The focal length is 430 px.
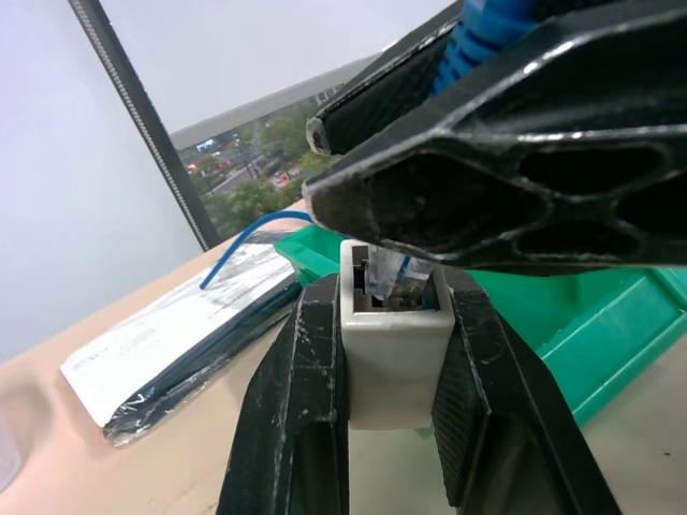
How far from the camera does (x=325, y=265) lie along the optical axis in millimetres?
234

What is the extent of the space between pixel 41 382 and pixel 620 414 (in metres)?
0.464

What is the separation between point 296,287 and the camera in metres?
0.340

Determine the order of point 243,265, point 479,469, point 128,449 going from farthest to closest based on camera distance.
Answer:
point 243,265 → point 128,449 → point 479,469

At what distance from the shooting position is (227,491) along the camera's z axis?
52 millimetres

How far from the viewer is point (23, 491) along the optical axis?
25.7 cm

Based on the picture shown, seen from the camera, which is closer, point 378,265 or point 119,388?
point 378,265

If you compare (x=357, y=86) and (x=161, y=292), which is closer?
(x=357, y=86)

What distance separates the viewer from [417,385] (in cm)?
7.3

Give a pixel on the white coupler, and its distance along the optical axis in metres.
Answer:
(393, 343), 0.067 metres

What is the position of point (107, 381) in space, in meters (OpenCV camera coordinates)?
(-0.167, 0.086, 0.298)

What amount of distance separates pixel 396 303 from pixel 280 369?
0.024m

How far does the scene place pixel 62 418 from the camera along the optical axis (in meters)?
0.325

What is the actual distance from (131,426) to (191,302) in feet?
0.432

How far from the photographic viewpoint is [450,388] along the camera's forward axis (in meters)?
0.066

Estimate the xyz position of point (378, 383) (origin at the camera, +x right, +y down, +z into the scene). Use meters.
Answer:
(0.006, 0.021, 0.073)

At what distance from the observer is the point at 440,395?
0.235 ft

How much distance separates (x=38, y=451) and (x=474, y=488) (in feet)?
1.137
